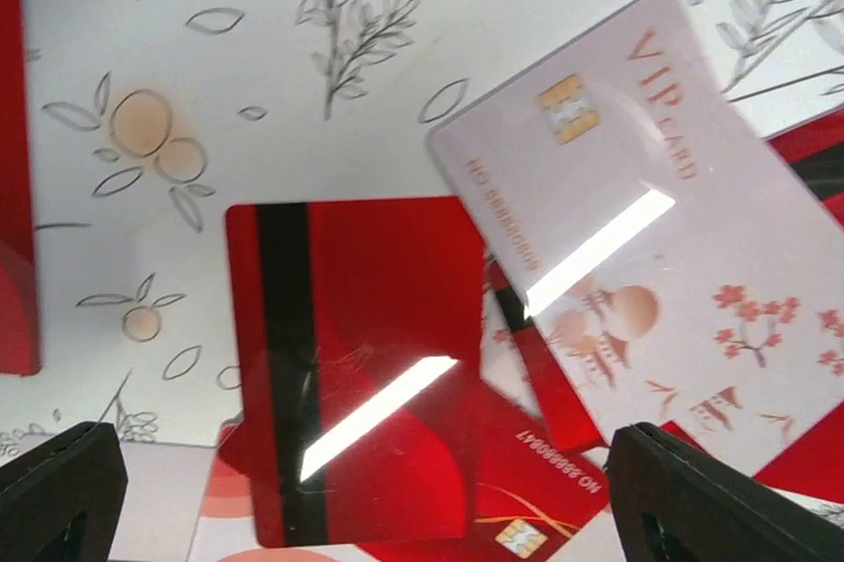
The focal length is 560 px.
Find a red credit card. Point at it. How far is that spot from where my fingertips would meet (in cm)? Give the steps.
Where the fingertips would meet: at (368, 453), depth ≈ 9.5 cm
Red credit card: at (357, 272), depth ≈ 11.8 cm
Ahead = object depth - fingertip depth = 11.8 - 9.5 = 2.3 cm
Right of the fingertips ≈ -0.2 cm
Down from the fingertips ≈ -3.0 cm
Total distance = √(ahead² + right² + down²) = √(2.3² + (-0.2)² + (-3.0)²) = 3.8 cm
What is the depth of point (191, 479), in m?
0.132
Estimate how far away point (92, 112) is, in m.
0.106
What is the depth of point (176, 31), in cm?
10.2
